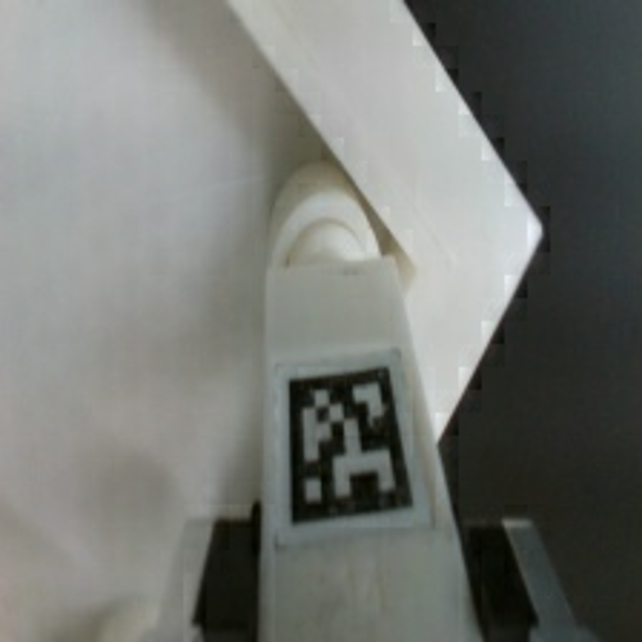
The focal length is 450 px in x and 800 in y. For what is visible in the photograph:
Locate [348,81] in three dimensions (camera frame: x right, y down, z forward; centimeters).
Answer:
(0.6, -3.4, 11.7)

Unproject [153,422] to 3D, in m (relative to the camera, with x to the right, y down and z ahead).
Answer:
(-0.061, 0.021, 0.161)

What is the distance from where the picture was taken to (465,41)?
0.15 metres

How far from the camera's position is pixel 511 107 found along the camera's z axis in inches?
6.00

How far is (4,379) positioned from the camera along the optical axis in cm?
15.2

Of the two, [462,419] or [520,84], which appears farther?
[462,419]

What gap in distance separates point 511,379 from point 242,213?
0.11 metres

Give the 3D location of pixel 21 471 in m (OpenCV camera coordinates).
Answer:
(-0.107, 0.031, 0.159)

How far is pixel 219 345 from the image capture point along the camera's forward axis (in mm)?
157

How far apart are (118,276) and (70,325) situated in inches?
0.75

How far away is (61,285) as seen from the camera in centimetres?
14.7

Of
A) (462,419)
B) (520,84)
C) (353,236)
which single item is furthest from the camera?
(462,419)

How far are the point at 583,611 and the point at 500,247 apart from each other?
13.0 cm

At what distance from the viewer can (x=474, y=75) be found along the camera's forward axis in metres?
0.15

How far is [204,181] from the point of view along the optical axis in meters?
0.14

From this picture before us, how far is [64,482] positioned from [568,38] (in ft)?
0.63

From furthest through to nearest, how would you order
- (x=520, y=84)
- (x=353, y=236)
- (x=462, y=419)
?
(x=462, y=419), (x=520, y=84), (x=353, y=236)

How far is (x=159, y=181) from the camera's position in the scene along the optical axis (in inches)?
5.64

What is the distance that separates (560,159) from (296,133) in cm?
9.2

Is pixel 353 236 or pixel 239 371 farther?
pixel 239 371

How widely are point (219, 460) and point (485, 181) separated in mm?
106

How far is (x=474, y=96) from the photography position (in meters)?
0.15

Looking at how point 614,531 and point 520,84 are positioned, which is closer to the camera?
point 520,84
